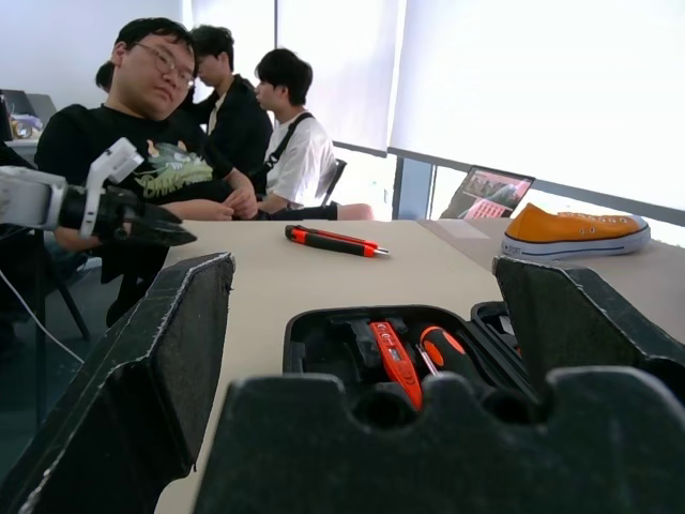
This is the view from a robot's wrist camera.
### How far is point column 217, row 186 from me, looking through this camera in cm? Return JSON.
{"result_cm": 109.1}

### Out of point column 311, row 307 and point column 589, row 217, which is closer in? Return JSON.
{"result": "point column 311, row 307"}

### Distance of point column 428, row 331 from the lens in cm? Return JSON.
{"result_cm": 32.3}

